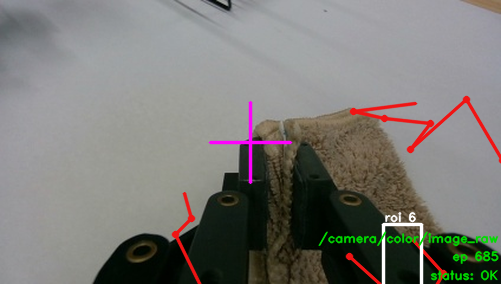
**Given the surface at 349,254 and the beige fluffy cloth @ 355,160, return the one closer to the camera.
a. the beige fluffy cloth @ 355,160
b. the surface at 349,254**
b

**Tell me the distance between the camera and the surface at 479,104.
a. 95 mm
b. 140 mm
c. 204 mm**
c

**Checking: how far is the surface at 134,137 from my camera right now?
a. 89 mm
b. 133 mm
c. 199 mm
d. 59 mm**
c

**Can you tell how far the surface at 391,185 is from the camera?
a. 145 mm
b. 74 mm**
a

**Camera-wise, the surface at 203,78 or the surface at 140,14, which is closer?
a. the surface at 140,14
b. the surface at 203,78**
b

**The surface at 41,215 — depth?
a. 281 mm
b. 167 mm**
b

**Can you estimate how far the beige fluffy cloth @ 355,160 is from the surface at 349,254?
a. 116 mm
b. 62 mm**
a

